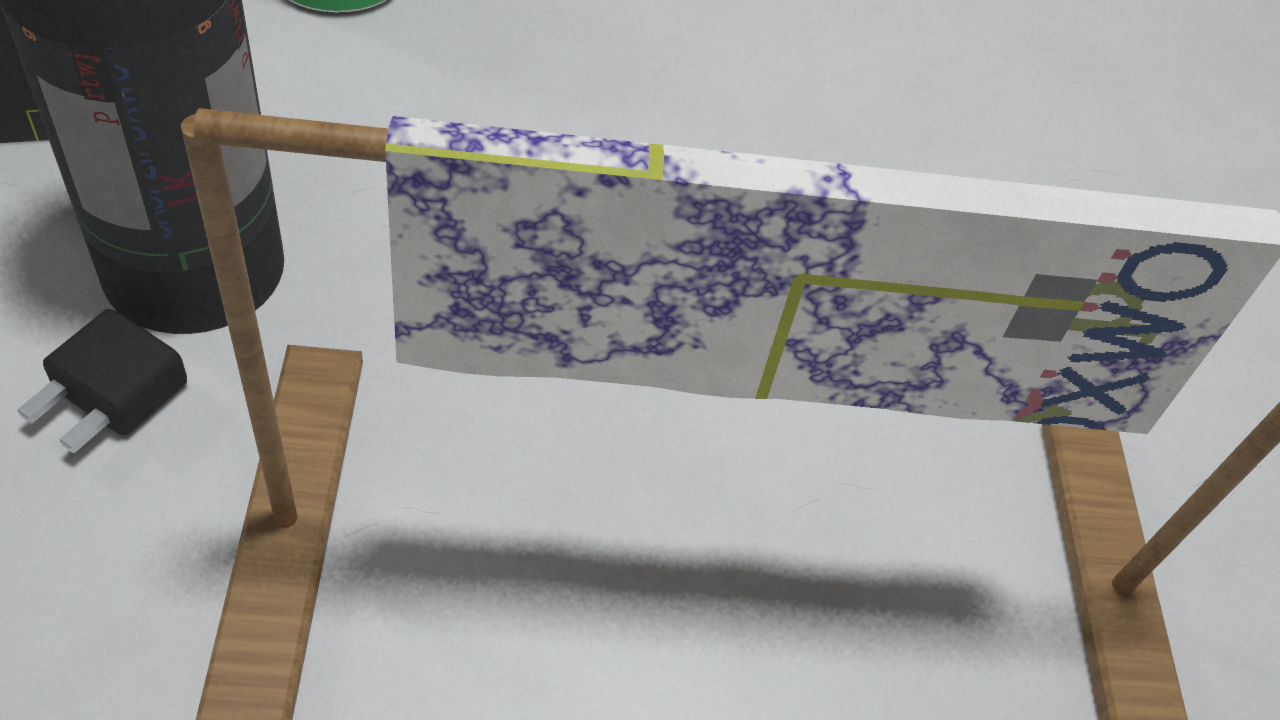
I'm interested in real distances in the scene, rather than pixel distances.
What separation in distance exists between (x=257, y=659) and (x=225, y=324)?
0.511ft

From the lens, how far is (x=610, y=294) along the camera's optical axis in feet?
1.11

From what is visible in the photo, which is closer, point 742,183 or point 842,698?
point 742,183

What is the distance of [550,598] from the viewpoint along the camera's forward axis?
1.529 feet

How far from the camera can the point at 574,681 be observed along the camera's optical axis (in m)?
0.45

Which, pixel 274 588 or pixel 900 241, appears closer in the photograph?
pixel 900 241

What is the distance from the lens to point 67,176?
0.46 metres

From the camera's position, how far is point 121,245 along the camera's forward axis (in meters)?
0.47

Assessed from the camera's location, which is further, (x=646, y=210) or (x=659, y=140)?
(x=659, y=140)

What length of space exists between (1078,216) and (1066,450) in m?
0.23

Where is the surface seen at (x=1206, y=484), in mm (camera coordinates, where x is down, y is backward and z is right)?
(42, -424, 192)

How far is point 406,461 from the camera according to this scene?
19.43 inches

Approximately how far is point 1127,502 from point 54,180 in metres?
0.48

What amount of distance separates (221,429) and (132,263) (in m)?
0.07

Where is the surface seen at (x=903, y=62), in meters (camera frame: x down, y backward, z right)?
(-0.161, -0.677, 0.143)

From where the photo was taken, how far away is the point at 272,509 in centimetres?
44.9

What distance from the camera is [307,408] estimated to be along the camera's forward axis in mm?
488
